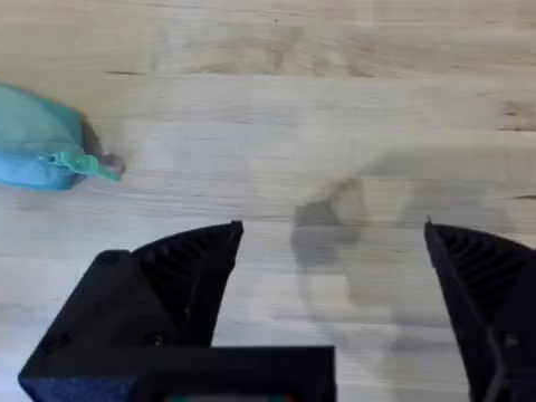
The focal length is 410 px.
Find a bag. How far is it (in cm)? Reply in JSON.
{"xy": [26, 135], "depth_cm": 32.4}
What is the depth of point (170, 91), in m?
0.385
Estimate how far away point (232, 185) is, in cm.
38.1
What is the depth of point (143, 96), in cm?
38.7
